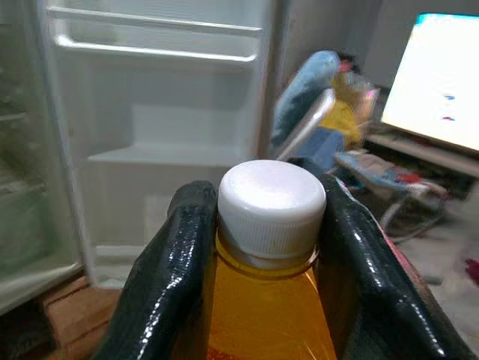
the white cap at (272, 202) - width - 2.5 centimeters
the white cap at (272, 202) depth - 7.2 centimeters
